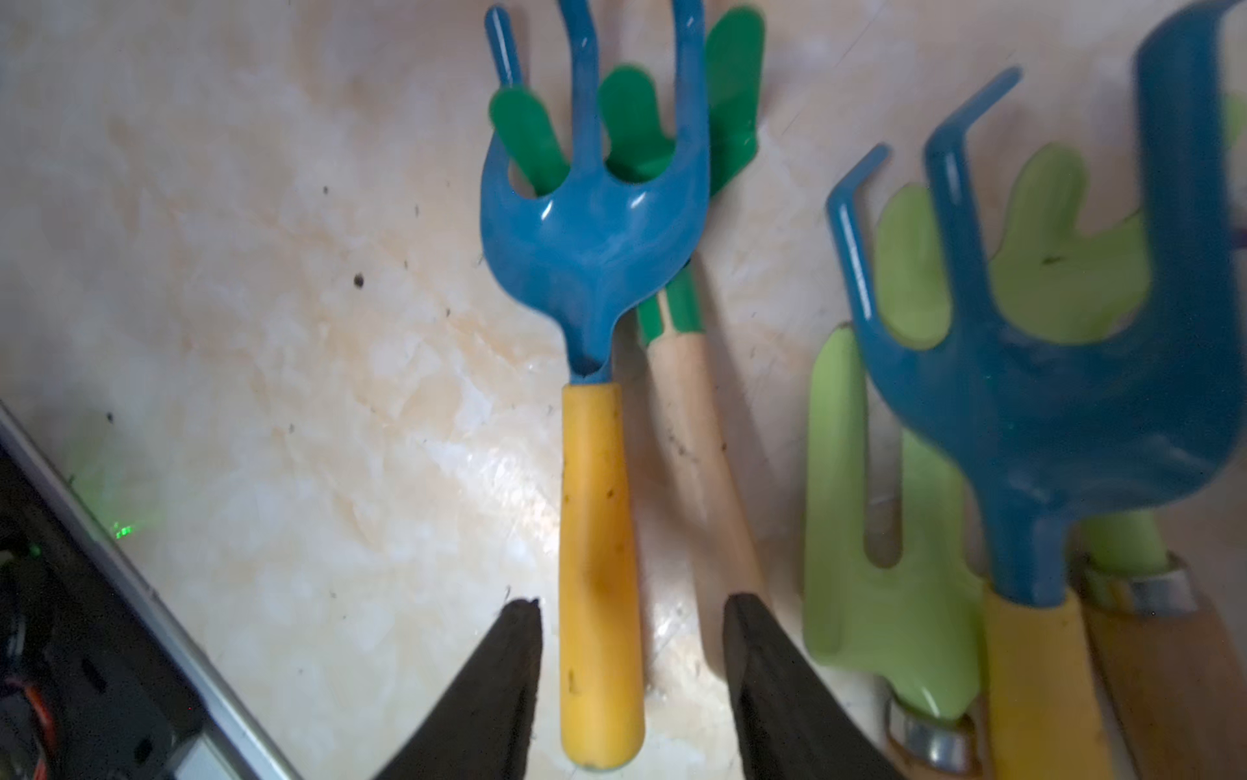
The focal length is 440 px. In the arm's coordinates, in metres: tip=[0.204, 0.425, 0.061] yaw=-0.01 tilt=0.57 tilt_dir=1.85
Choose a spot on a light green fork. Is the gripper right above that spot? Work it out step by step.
Light green fork: at (869, 574)
Spot straight below the gripper: (655, 561)
Gap right in the image ≈ 0.063 m
Gap up in the image ≈ 0.004 m
Image right, in the arm's axes = (cos(yaw), sin(yaw)) = (cos(-0.01), sin(-0.01)) = (1.000, -0.010)
Image up, in the arm's axes = (-sin(yaw), cos(yaw)) = (0.010, 1.000)
Move = gap right × image right + gap up × image up = 0.063 × (1.000, -0.010) + 0.004 × (0.010, 1.000) = (0.063, 0.003) m
Target = tip + move = (0.204, 0.425) + (0.063, 0.003) = (0.267, 0.428) m
Length of the move = √(0.063² + 0.003²) = 0.063 m
Lined up (within 0.02 m)? 0.063 ≥ 0.02, so no
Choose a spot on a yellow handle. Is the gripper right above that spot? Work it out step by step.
Yellow handle: at (597, 513)
Spot straight below the gripper: (655, 561)
Gap right in the image ≈ -0.012 m
Gap up in the image ≈ 0.020 m
Image right, in the arm's axes = (cos(yaw), sin(yaw)) = (cos(-0.01), sin(-0.01)) = (1.000, -0.010)
Image up, in the arm's axes = (-sin(yaw), cos(yaw)) = (0.010, 1.000)
Move = gap right × image right + gap up × image up = -0.012 × (1.000, -0.010) + 0.020 × (0.010, 1.000) = (-0.012, 0.020) m
Target = tip + move = (0.204, 0.425) + (-0.012, 0.020) = (0.192, 0.445) m
Length of the move = √((-0.012)² + 0.020²) = 0.023 m
Lined up (within 0.02 m)? 0.023 ≥ 0.02, so no
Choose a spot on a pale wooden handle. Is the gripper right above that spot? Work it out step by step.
Pale wooden handle: at (695, 405)
Spot straight below the gripper: (655, 561)
Gap right in the image ≈ 0.015 m
Gap up in the image ≈ 0.048 m
Image right, in the arm's axes = (cos(yaw), sin(yaw)) = (cos(-0.01), sin(-0.01)) = (1.000, -0.010)
Image up, in the arm's axes = (-sin(yaw), cos(yaw)) = (0.010, 1.000)
Move = gap right × image right + gap up × image up = 0.015 × (1.000, -0.010) + 0.048 × (0.010, 1.000) = (0.015, 0.048) m
Target = tip + move = (0.204, 0.425) + (0.015, 0.048) = (0.219, 0.473) m
Length of the move = √(0.015² + 0.048²) = 0.050 m
Lined up (within 0.02 m)? 0.050 ≥ 0.02, so no
